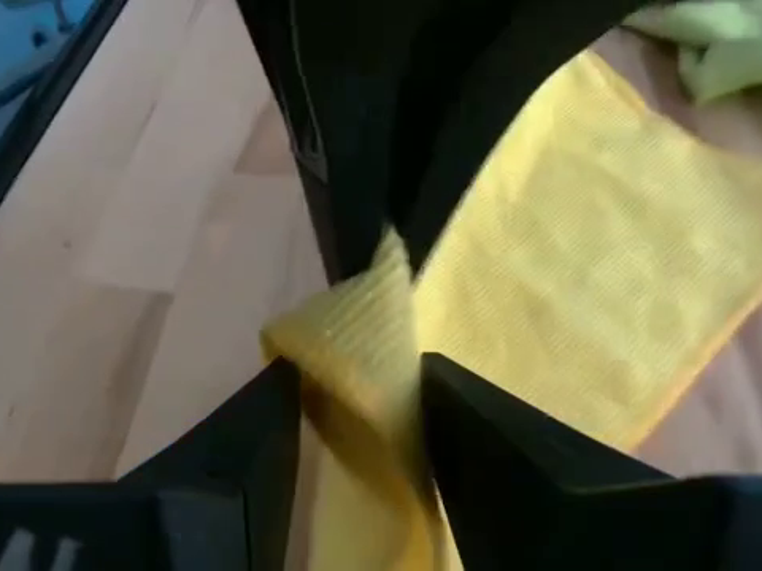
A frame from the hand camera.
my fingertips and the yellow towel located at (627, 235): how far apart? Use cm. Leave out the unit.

13.7

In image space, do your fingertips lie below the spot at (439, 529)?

no

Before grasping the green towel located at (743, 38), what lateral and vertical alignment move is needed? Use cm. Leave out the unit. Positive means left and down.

-21.9, -8.5

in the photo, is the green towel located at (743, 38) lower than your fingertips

no

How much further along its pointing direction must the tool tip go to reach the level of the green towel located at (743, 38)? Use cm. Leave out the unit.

21.0

